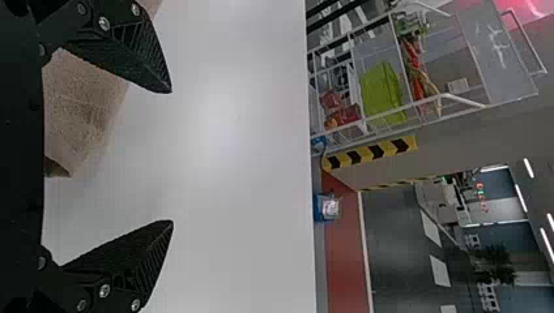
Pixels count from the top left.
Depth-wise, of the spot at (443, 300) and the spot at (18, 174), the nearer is the spot at (18, 174).
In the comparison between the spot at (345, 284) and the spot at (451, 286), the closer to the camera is the spot at (345, 284).
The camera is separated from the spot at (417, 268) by 4.7 metres.
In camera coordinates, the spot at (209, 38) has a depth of 0.4 metres.
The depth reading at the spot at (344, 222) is 2.9 metres.
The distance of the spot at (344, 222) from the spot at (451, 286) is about 5.9 metres.
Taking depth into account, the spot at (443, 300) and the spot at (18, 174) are 7.1 metres apart.
